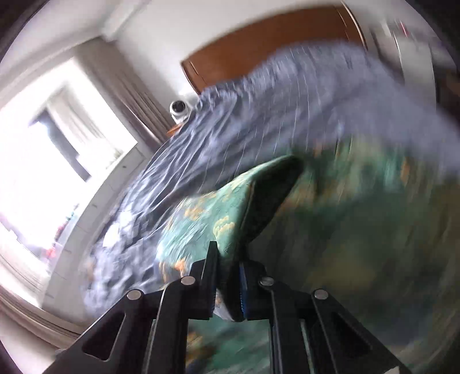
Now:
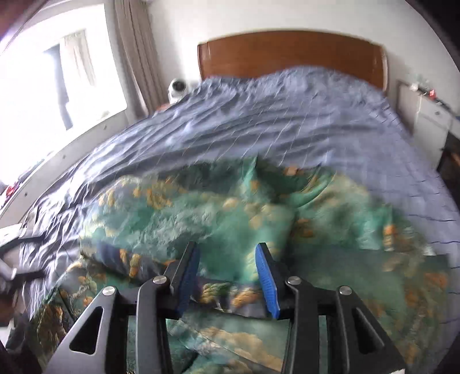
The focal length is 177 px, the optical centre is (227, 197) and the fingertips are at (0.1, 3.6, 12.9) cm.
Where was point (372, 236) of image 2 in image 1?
[393, 177]
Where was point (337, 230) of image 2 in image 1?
[367, 182]
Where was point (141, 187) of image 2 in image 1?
[195, 204]
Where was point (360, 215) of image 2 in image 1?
[381, 163]
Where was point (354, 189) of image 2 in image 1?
[371, 145]
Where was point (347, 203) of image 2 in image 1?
[369, 158]
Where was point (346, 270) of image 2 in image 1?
[380, 212]
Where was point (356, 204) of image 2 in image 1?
[376, 157]
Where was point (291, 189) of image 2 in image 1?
[324, 165]
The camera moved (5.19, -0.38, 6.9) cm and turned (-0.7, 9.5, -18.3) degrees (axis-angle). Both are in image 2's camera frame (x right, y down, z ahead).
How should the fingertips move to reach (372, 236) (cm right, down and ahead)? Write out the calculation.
Same point in image 1: (393, 177)
Lens distortion: too large to triangulate
Estimated depth ≈ 16.9 cm
Right of the camera ≈ 18.8 cm
Down from the camera ≈ 5.1 cm
Offset = (right, down, depth) − fingertips = (18.8, 5.1, 16.9) − (0.1, 3.6, 12.9) = (18.7, 1.5, 4.0) cm
Would the fingertips close on that exact spot? no
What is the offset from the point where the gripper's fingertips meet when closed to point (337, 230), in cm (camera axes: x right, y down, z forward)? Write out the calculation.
Same point in image 1: (367, 182)
Lens distortion: too large to triangulate
Estimated depth ≈ 19.9 cm
Right of the camera ≈ 14.6 cm
Down from the camera ≈ 4.3 cm
Offset = (right, down, depth) − fingertips = (14.6, 4.3, 19.9) − (0.1, 3.6, 12.9) = (14.5, 0.7, 7.0) cm
Would the fingertips close on that exact spot? no
